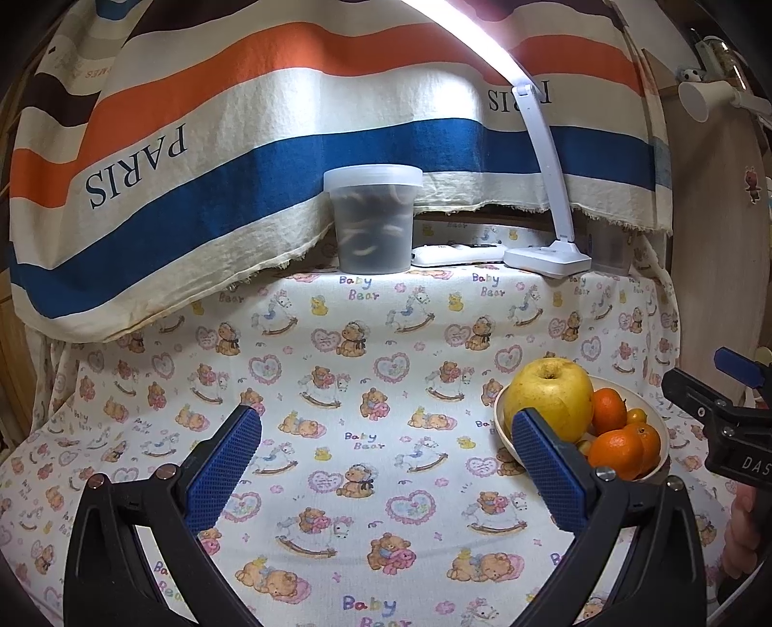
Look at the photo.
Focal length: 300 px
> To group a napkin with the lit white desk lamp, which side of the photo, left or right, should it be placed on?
right
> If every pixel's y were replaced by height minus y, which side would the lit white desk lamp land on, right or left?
right
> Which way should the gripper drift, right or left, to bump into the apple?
right
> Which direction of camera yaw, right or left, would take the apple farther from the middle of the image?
left
